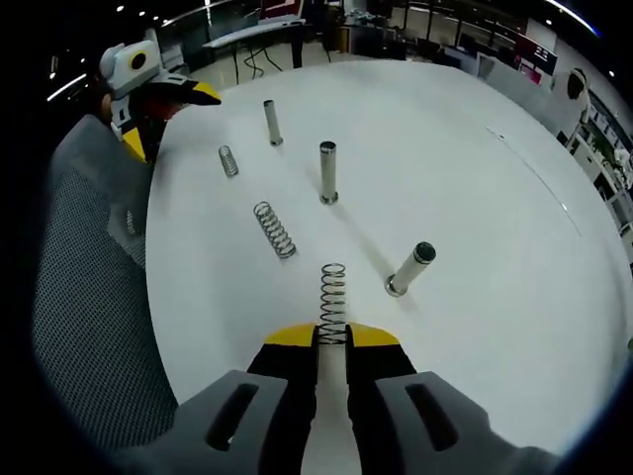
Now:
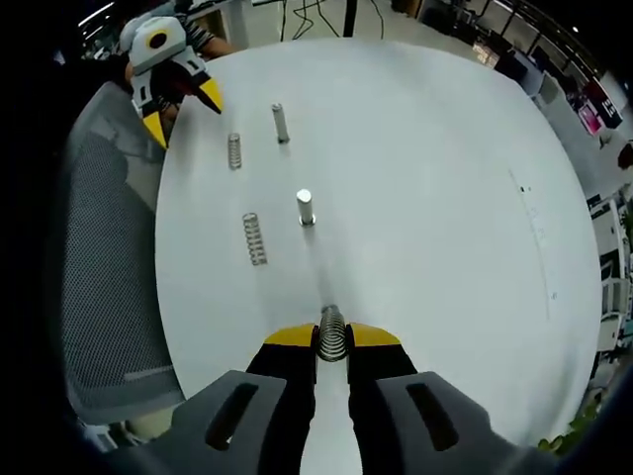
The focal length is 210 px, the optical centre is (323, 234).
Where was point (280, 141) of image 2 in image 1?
[273, 143]
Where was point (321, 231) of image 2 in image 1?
[346, 203]
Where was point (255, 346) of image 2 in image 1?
hidden
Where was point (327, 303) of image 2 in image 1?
[383, 272]
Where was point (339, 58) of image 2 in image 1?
[303, 81]
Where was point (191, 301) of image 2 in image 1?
[201, 327]
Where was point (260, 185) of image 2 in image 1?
[265, 180]
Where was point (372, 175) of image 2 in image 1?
[373, 150]
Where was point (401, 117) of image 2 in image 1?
[376, 108]
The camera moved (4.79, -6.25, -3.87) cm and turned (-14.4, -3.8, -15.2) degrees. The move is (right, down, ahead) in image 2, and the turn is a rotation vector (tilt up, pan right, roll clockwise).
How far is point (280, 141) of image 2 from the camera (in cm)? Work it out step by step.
Match in image 1: (273, 143)
Lens distortion: too large to triangulate
Estimated depth ≈ 24.4 cm
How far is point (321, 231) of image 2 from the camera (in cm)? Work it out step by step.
Match in image 1: (346, 203)
Lens distortion: small
Without the rotation = (346, 203) rotated by (14.4, 3.8, 15.2) degrees = (378, 156)
Parallax in y = 156 − 231 = -75 px
Pixels from centre = 156 − 234 = -78 px
Depth = (focal length × move down − pixels from centre × move ahead) ÷ parallax = (210 × (-6.25) − (-78) × (-3.87)) ÷ (-75) = (-1312.5 − 301.86) ÷ (-75) = -1614.36 ÷ (-75) = 21.5 cm
